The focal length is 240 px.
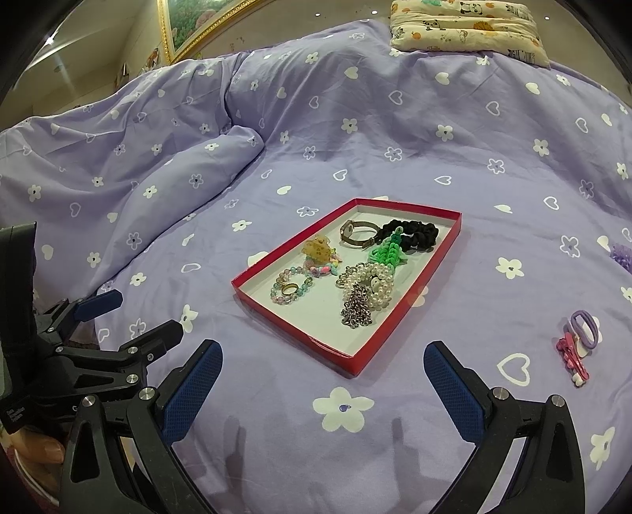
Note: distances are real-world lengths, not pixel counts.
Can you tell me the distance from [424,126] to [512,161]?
0.219m

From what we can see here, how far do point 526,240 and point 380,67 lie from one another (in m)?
0.507

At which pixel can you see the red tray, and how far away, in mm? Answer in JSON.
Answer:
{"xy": [366, 356], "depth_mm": 192}

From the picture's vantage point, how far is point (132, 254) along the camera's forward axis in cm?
48.3

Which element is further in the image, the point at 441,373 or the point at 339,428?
the point at 339,428

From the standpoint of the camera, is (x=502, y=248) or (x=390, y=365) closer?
(x=390, y=365)

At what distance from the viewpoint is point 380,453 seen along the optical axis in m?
0.125

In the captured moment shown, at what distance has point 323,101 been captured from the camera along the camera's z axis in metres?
0.542

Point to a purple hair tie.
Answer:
(584, 322)

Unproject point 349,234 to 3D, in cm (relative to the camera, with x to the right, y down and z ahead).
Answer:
(4.6, -5.9, 38.9)

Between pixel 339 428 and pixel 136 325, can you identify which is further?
pixel 136 325

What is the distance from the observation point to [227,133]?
0.745 m

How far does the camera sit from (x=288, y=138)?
66.8 cm

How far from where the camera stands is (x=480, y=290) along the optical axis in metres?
0.234

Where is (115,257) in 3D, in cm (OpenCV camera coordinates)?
(-51.7, -3.5, 44.8)

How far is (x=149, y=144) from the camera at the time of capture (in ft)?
1.906

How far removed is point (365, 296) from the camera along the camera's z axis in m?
0.245

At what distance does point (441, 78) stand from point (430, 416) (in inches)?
25.60

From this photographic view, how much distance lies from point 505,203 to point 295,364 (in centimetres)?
43.1
